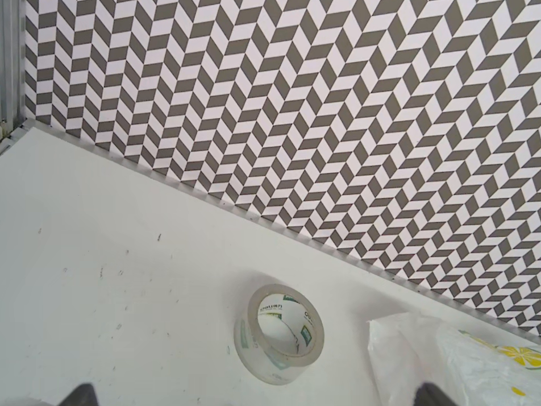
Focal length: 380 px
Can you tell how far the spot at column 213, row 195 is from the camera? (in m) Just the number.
0.647
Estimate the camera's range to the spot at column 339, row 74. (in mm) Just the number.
503
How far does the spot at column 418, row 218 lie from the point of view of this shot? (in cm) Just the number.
64.0
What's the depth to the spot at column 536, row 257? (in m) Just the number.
0.669
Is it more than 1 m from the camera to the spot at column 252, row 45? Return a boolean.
False
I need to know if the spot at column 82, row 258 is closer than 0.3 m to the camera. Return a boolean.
False
